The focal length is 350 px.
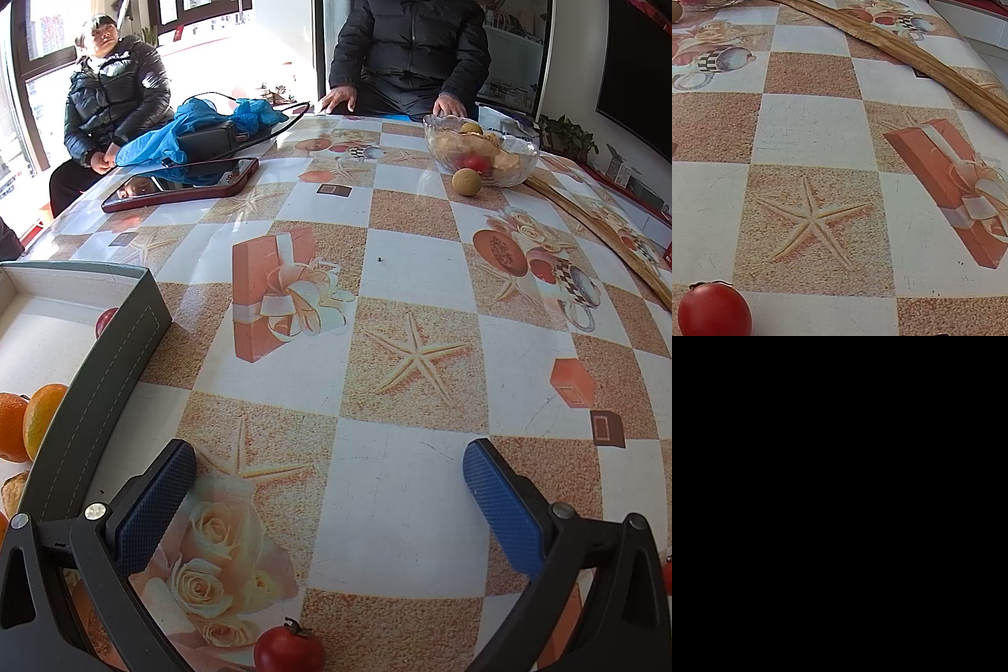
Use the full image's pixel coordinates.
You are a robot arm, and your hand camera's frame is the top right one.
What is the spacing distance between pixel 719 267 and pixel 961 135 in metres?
0.156

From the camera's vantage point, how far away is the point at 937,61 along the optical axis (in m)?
0.254

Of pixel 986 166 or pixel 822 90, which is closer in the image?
pixel 986 166

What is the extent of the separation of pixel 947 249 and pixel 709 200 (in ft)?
0.343

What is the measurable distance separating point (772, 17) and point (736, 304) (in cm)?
30.3

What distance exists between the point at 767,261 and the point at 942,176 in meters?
0.099

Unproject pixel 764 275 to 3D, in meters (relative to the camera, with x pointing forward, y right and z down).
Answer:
(0.122, -0.027, 0.039)

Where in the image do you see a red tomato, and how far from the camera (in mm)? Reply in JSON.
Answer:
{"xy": [714, 322], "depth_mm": 88}

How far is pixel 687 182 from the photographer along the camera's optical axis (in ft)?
0.492

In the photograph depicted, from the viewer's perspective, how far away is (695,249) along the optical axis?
12.5 centimetres

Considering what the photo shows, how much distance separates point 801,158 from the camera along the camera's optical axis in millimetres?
171

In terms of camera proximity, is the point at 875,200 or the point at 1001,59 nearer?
the point at 875,200

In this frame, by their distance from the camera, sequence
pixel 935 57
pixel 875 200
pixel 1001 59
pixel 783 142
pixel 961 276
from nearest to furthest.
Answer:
pixel 961 276 → pixel 875 200 → pixel 783 142 → pixel 935 57 → pixel 1001 59

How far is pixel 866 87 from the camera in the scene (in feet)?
0.762

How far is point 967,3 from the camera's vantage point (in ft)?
5.548

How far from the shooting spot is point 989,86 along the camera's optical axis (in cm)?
25.8

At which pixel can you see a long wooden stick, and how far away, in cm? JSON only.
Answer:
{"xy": [943, 70], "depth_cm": 24.4}

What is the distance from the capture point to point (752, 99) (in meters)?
0.206

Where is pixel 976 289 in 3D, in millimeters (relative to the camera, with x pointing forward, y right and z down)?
(131, 58, 46)
